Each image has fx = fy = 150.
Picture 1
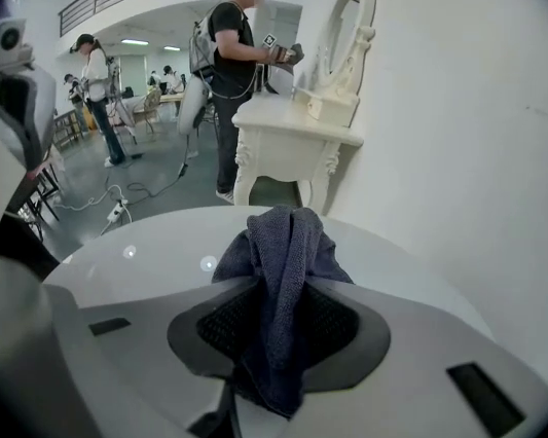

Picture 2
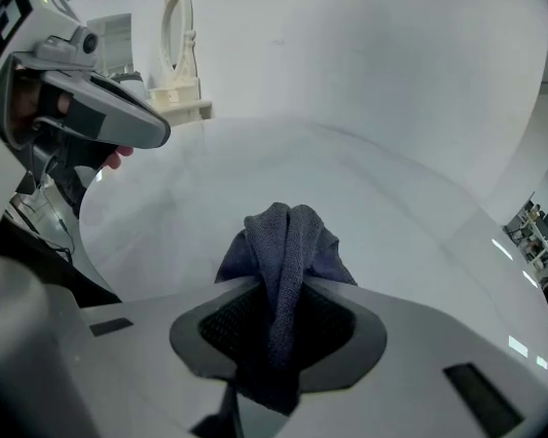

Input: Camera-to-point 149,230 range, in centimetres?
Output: 14.8 centimeters
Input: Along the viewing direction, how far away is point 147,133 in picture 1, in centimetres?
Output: 206.4 centimeters
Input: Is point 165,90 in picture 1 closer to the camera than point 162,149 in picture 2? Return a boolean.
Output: false
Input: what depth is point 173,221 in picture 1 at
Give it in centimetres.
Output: 15.0 centimeters
